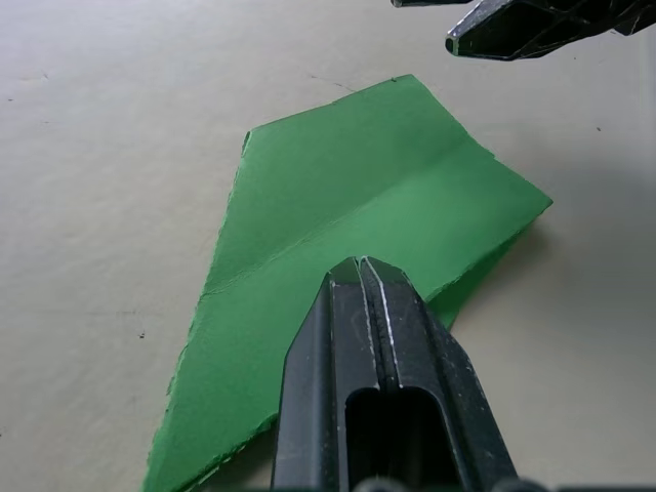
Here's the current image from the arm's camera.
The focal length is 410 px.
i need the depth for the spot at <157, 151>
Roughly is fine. 129 mm
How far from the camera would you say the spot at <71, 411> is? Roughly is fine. 83 mm
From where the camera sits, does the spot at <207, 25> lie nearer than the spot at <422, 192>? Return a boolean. False
